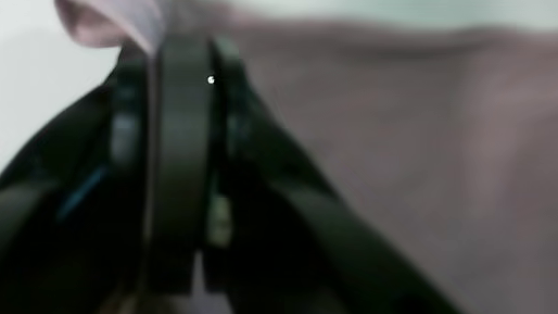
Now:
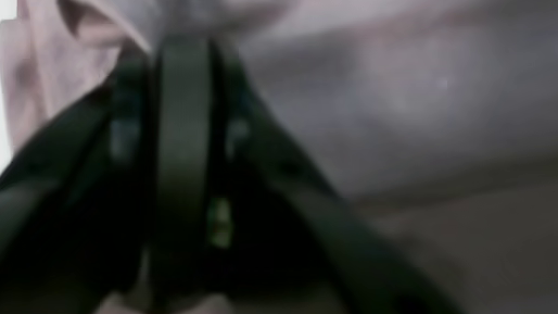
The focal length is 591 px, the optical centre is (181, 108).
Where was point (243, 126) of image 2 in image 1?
on the gripper
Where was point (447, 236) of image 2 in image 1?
out of view
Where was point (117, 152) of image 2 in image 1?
on the gripper
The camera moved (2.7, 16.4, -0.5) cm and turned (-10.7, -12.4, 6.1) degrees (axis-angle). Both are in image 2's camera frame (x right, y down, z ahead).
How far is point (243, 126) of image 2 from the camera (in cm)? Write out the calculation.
Match in image 1: it moves with the camera, so can't triangulate
Estimated depth ≈ 9.3 cm
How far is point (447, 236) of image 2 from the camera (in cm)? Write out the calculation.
Match in image 1: out of view, so can't triangulate
Estimated depth ≈ 16.5 cm
